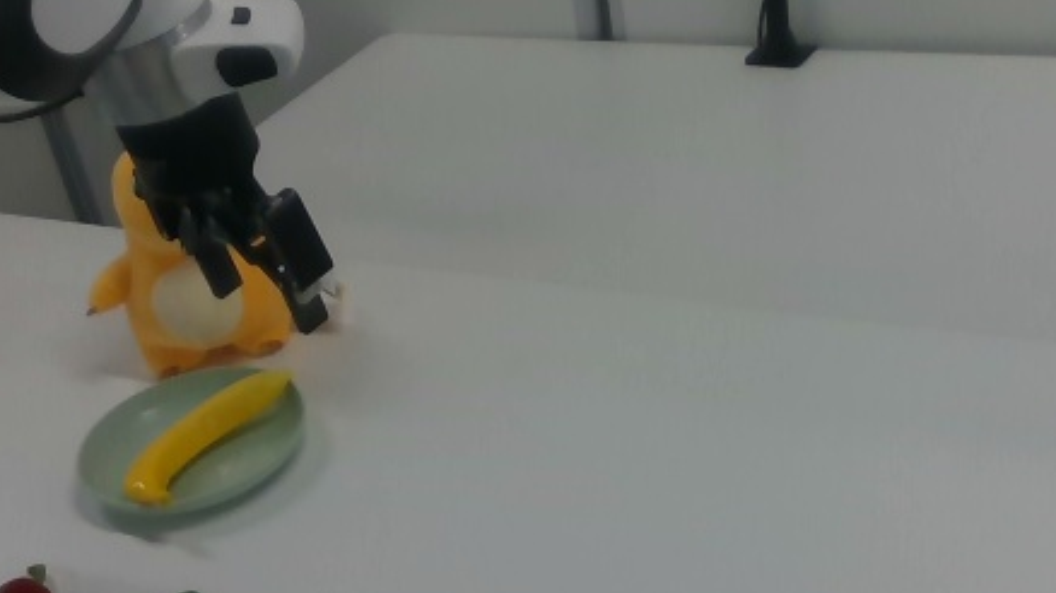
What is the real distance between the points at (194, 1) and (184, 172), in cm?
10.1
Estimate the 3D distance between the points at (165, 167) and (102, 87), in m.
0.06
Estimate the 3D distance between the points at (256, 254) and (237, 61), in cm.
12.8
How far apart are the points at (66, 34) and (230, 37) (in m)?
0.11
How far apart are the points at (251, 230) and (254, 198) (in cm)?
2.4
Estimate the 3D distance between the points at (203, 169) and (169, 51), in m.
0.08
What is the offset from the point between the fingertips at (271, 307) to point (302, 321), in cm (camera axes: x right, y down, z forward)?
2.9, 1.1, -4.2
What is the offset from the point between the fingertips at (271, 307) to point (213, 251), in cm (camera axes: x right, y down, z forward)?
-4.0, -3.7, 0.6
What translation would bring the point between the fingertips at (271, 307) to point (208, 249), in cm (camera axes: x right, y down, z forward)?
-4.3, -3.9, 0.3
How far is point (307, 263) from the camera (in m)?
0.90
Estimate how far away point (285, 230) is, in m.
0.88
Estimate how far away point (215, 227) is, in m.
0.90
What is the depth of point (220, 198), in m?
0.89
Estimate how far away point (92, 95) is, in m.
0.83
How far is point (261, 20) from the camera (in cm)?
83.8
